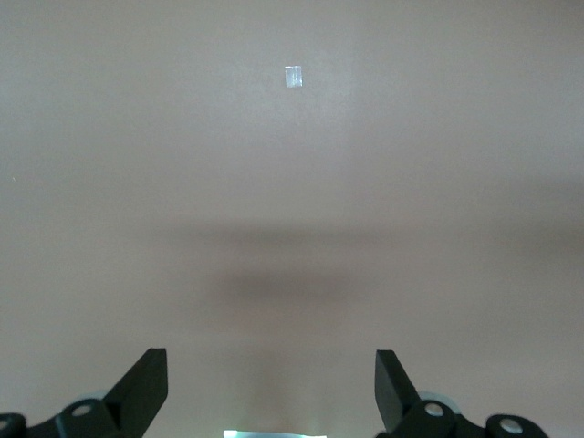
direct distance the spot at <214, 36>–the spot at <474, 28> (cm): 38.4
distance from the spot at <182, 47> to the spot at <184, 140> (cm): 13.6
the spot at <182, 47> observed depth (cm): 52.6
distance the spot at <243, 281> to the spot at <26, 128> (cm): 41.9
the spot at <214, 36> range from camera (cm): 52.2
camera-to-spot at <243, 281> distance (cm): 60.4
